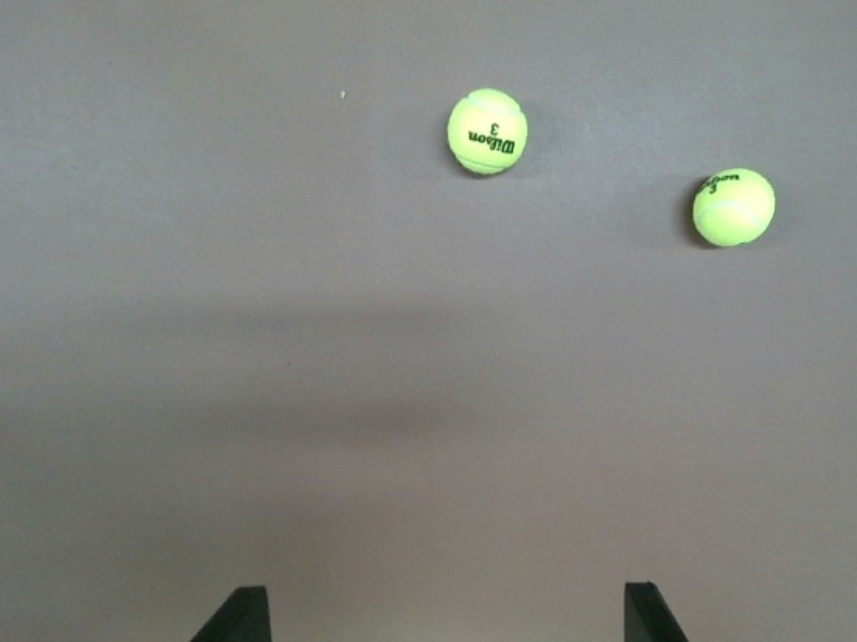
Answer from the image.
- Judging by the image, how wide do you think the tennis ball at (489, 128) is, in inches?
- It measures about 2.6 in.
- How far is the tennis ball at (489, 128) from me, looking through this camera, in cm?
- Around 49.3 cm.
